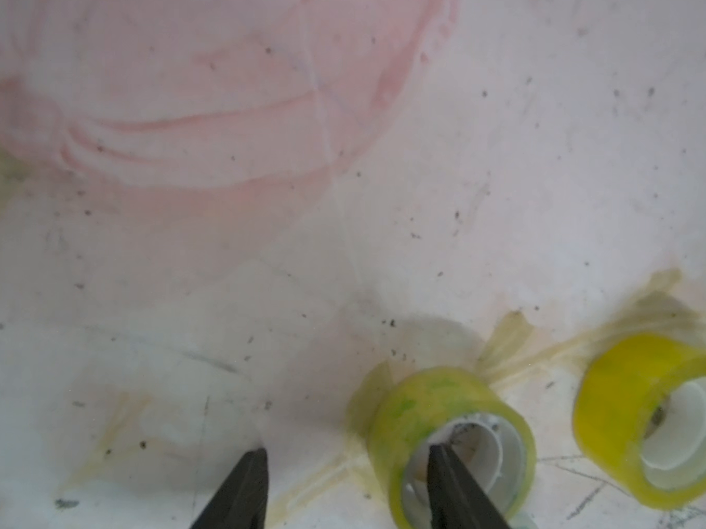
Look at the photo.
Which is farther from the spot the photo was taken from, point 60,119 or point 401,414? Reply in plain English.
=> I'd go with point 401,414.
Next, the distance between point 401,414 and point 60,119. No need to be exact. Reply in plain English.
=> Around 10 cm, point to point.
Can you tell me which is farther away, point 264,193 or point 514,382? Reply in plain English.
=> The more distant is point 514,382.
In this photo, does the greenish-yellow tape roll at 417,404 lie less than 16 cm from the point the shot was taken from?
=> yes
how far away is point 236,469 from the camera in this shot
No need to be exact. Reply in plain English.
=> That's 8 cm.
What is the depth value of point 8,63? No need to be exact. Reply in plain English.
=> I'd say 7 cm.
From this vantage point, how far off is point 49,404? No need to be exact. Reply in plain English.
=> That's 8 cm.
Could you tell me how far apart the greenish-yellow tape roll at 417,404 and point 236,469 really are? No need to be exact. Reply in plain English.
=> Approximately 5 cm.
